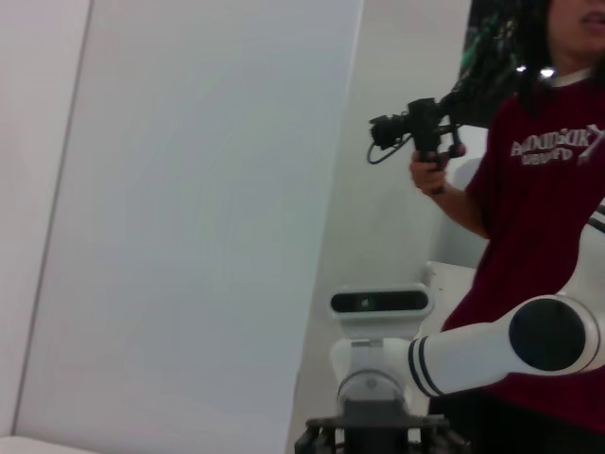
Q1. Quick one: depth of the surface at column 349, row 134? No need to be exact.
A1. 193 centimetres

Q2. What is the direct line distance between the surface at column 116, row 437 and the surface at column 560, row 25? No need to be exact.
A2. 99 centimetres

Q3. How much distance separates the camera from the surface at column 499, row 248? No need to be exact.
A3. 109 centimetres

